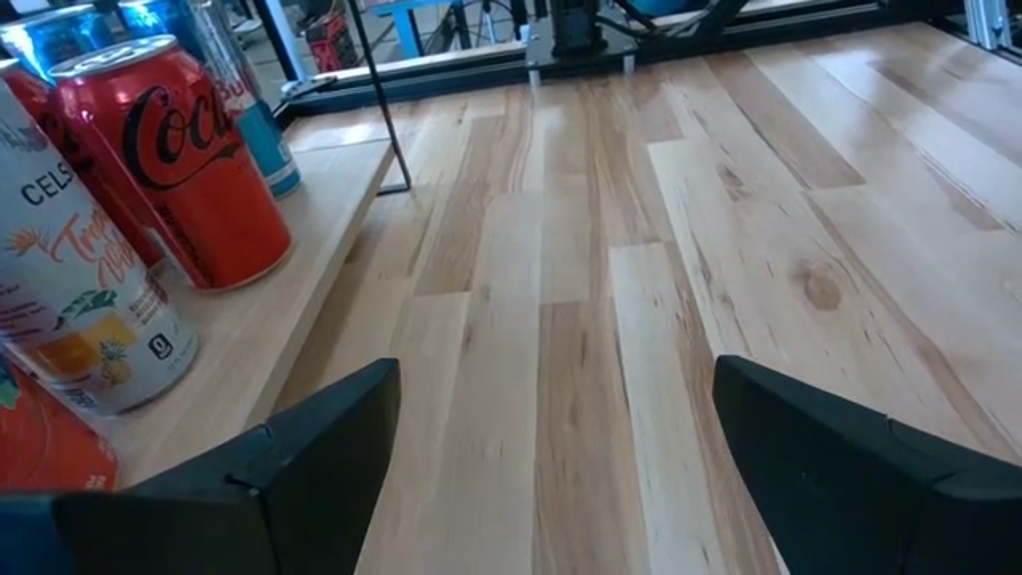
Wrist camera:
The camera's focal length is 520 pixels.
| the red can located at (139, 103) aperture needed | 5 centimeters. |
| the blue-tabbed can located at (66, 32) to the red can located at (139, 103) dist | 13 centimeters. |
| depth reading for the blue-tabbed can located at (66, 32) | 29 centimeters. |
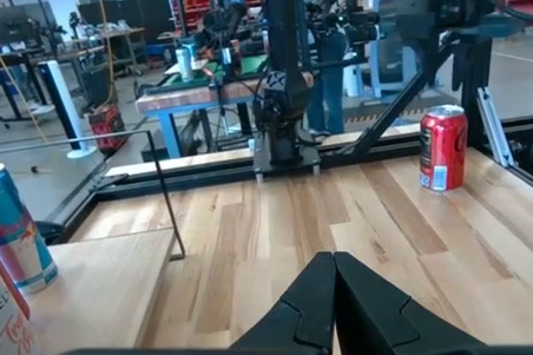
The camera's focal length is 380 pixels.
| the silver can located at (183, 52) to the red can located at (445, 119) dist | 173 centimeters. |
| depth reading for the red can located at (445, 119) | 54 centimeters. |
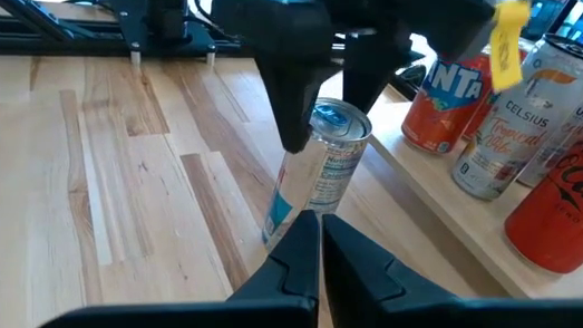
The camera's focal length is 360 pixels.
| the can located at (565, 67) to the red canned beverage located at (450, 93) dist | 10 centimeters. |
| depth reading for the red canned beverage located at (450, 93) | 37 centimeters. |
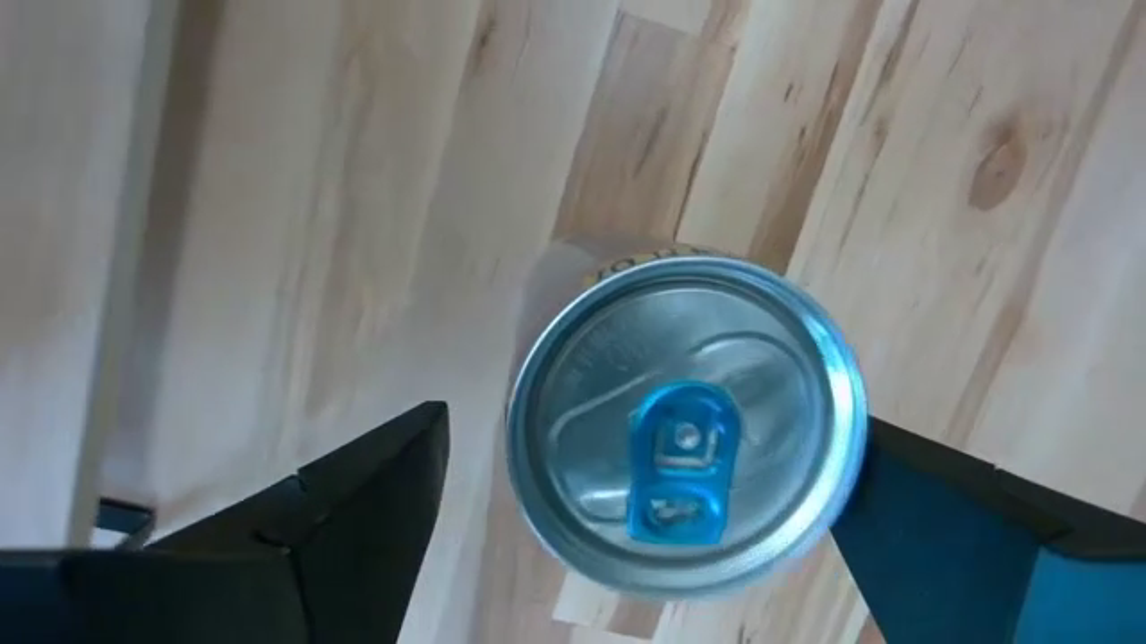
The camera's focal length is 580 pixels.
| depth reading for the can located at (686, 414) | 8 centimeters. |
